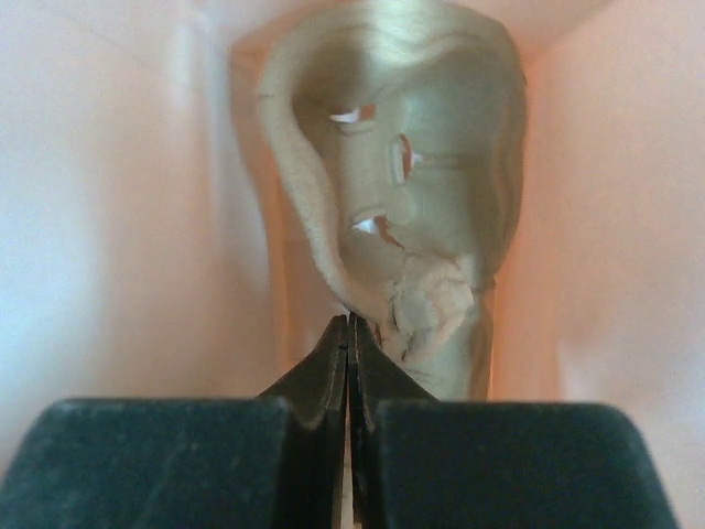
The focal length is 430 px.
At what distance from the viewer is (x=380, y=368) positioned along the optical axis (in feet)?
0.314

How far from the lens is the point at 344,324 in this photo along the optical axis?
0.433 ft

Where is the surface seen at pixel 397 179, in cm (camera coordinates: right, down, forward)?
(1.7, -3.5, 16.7)

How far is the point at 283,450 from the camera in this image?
0.111 feet

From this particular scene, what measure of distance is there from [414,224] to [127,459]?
0.145 metres

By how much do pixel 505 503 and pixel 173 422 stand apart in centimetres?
2.5

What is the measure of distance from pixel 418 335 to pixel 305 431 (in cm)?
11.5

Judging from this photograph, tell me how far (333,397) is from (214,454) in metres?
0.051

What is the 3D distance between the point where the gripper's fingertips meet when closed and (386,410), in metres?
0.115

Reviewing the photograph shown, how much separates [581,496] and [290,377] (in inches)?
2.68

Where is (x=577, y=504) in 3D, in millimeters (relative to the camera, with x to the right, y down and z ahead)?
(15, 16, 29)

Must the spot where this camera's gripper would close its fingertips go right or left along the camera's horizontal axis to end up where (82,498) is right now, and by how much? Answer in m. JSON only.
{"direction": "left", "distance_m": 0.017}

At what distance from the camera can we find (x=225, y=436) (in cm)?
3.2

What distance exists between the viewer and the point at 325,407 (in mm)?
74

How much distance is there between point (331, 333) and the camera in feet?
0.400

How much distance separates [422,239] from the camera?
0.546 ft

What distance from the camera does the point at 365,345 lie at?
111 millimetres

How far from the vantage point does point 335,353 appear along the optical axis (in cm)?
10.6

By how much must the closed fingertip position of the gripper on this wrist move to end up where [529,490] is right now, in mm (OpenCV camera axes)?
(14, -4, -120)

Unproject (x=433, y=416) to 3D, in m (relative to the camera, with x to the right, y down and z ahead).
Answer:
(0.006, 0.011, 0.033)
